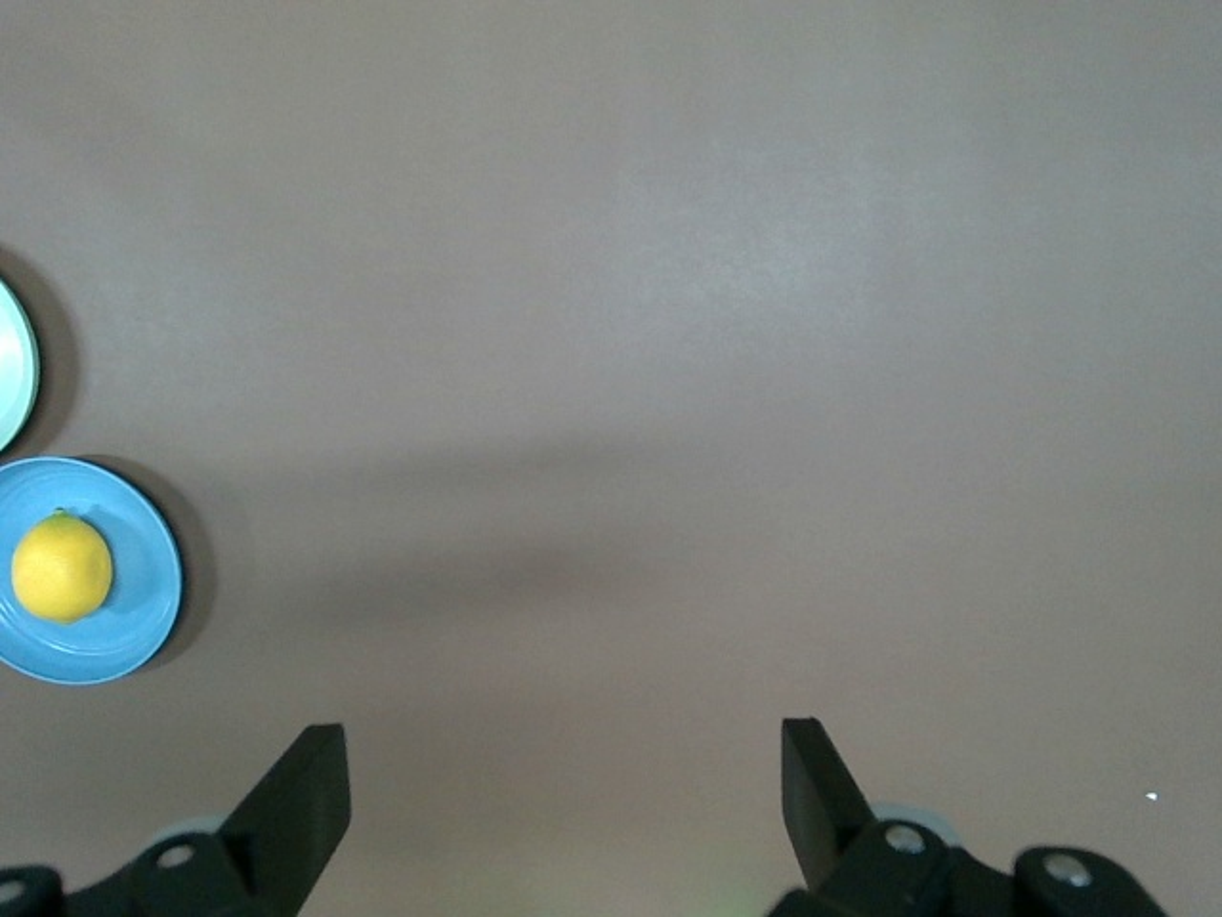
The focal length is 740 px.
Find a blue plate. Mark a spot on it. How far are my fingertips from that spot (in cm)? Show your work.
Where the fingertips would meet: pixel (566, 730), depth ≈ 16.4 cm
Blue plate: pixel (107, 644), depth ≈ 63.1 cm
Forward = object depth - fingertip depth = 63.1 - 16.4 = 46.7 cm
Right of the fingertips ≈ -42.7 cm
Down from the fingertips ≈ 9.8 cm
Total distance = sqrt(forward^2 + right^2 + down^2) = sqrt(46.7^2 + (-42.7)^2 + 9.8^2) = 64.0 cm
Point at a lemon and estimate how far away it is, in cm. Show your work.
Pixel: (62, 558)
Edge pixels: (26, 535), (98, 607)
Span in the image = sqrt((98 - 26)^2 + (607 - 535)^2) = 102 px
Real span ≈ 7.6 cm
Depth = focal length * real span / span in the image = 740 * 7.6 / 102 = 55.1 cm
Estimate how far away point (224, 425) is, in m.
0.613
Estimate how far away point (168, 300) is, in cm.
59.9
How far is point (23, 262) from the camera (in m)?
0.598
